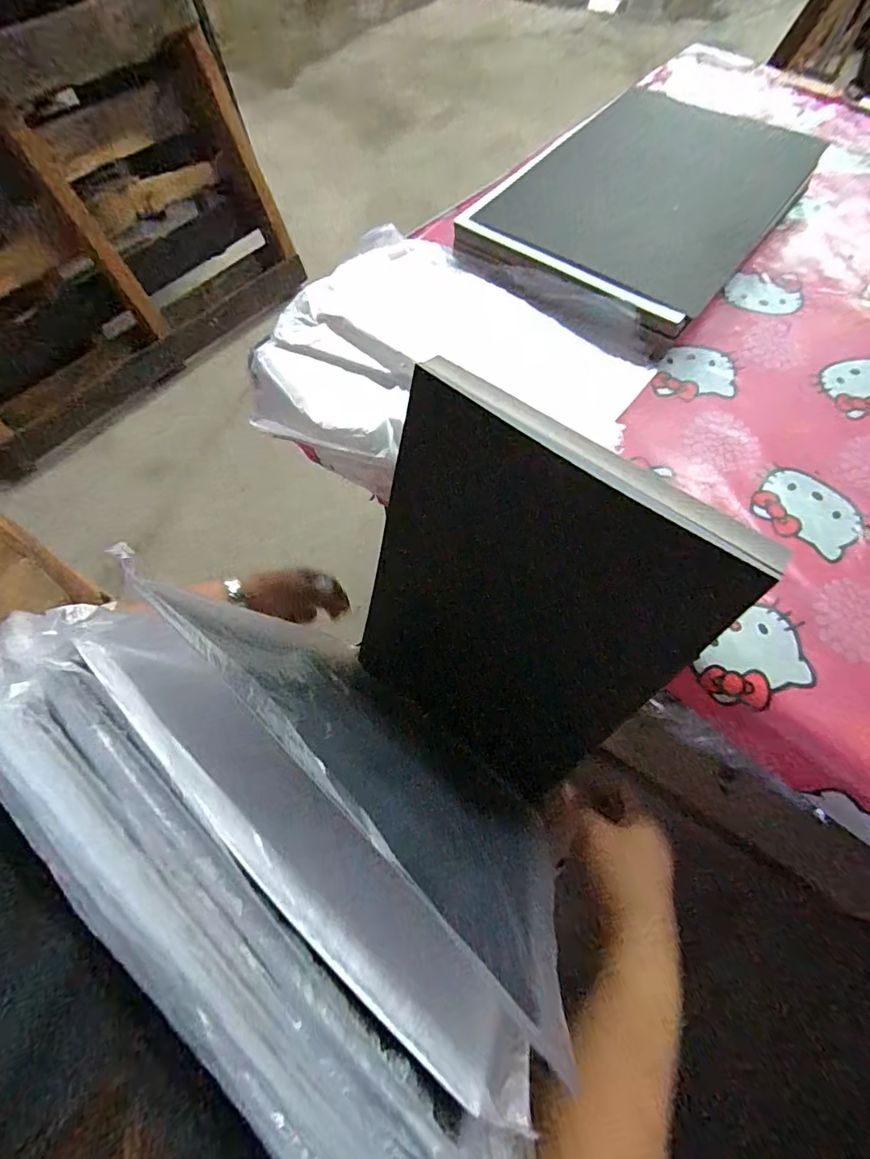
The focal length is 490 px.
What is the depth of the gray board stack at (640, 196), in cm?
55.1
